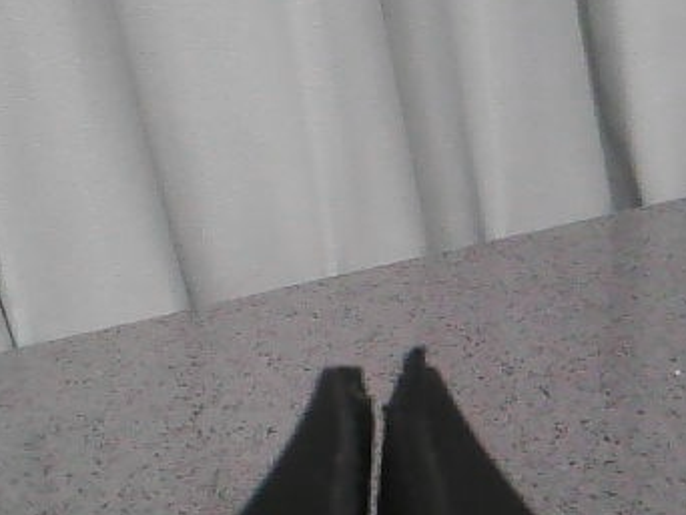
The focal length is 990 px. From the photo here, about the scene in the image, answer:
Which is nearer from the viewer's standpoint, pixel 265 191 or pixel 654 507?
pixel 654 507

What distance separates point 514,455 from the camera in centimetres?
44.3

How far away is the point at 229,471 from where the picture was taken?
46.5cm

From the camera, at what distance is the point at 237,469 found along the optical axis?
46.6 cm

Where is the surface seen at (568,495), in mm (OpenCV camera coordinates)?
(92, 97, 414)

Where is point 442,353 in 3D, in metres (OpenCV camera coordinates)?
(0.053, 0.051, 0.532)

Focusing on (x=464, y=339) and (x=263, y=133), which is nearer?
(x=464, y=339)

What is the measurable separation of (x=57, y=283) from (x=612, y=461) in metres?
0.341

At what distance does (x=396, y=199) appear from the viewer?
62.5 cm

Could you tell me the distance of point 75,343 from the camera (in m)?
0.605

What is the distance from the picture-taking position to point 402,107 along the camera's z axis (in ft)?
2.032

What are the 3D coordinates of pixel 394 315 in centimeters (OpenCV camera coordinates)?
(3.0, 3.3, 57.7)

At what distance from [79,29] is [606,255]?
13.43 inches

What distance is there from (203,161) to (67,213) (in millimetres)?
86

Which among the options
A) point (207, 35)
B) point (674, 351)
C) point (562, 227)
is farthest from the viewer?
point (562, 227)

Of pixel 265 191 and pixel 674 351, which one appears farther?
pixel 265 191

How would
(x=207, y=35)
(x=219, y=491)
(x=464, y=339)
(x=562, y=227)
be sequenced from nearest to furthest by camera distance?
(x=219, y=491), (x=464, y=339), (x=207, y=35), (x=562, y=227)

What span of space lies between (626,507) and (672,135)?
32.9cm

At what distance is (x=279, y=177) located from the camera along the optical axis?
61.5 cm

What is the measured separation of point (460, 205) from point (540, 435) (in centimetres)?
23.1

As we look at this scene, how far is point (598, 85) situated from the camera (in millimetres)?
657

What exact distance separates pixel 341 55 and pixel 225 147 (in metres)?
0.095

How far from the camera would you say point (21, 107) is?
55.9 cm
